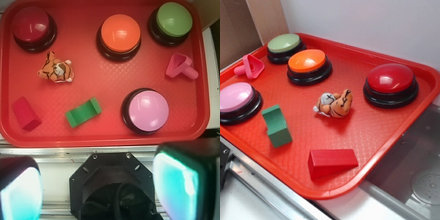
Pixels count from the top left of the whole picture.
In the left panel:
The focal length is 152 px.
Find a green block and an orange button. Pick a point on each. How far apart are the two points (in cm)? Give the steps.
Green block: pixel (83, 111), depth ≈ 28.2 cm
Orange button: pixel (119, 34), depth ≈ 26.6 cm
Difference across the image ≈ 15.4 cm
Depth difference = 28.2 - 26.6 = 1.6 cm
Straight-line distance = √(difference across the image² + depth difference²) = √(15.4² + 1.6²) = 15.5 cm
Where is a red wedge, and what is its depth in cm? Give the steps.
Position in the image: (25, 113)
Edges: (15, 101), (34, 128)
Span in pixels = √((34 - 15)² + (128 - 101)²) = 33 px
Actual span ≈ 6.3 cm
Distance = focal length × actual span / span in pixels = 152 × 6.3 / 33 = 29.0 cm
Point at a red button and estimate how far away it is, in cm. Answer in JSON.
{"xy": [31, 25], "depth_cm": 26.0}
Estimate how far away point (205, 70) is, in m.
0.289
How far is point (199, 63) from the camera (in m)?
0.294
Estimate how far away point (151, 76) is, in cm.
29.9
